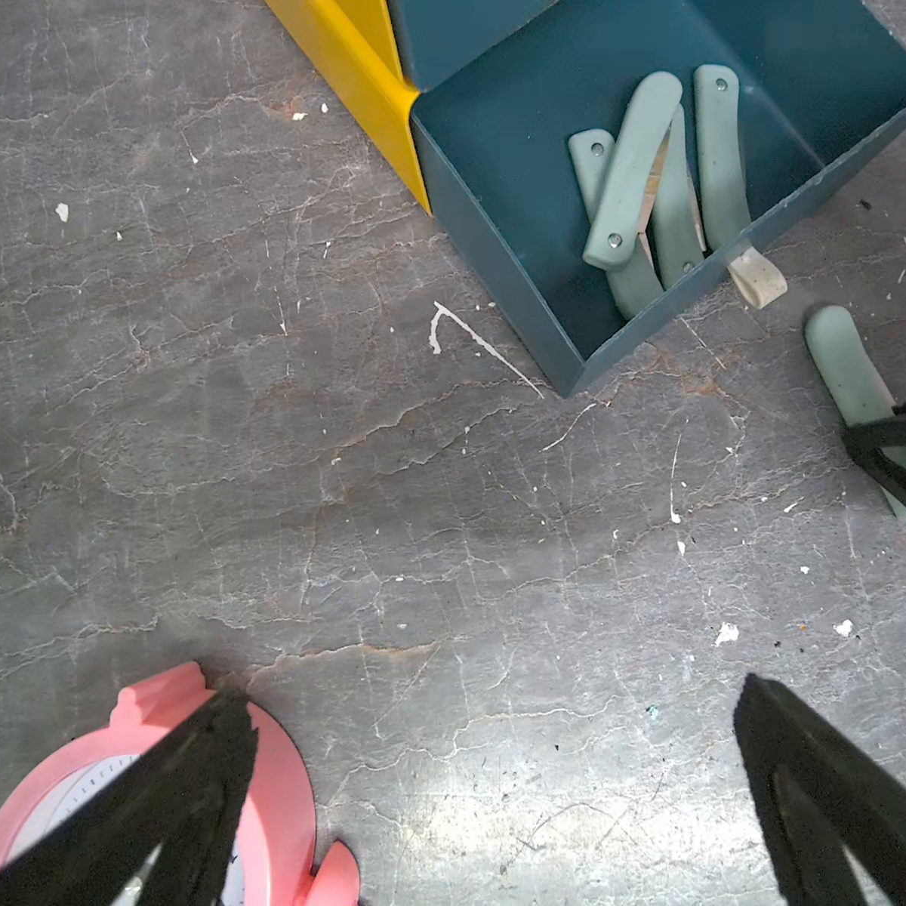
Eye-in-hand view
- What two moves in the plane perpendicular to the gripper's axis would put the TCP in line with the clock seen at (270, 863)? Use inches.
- Shift 3.1 in to the left and 4.5 in down.
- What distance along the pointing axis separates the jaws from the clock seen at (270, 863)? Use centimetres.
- Roughly 3.1 cm ahead of the tips.
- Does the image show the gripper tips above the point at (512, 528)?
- No.
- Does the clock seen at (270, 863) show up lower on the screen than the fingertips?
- Yes.
